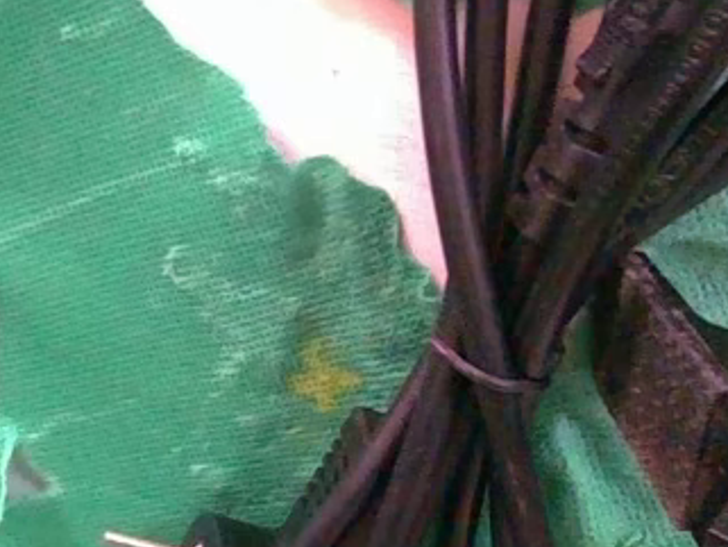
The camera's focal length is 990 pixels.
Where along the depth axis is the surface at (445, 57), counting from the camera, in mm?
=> The surface at (445, 57) is at a depth of 141 mm.
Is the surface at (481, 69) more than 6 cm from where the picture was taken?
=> yes
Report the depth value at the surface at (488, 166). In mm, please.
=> Looking through the camera, the surface at (488, 166) is about 148 mm away.
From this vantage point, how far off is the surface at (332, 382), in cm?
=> The estimated depth of the surface at (332, 382) from the camera is 18.4 cm.
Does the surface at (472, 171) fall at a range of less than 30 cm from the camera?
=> yes
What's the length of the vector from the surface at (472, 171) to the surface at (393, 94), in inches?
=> The 3D distance between the surface at (472, 171) and the surface at (393, 94) comes to 1.0 in.
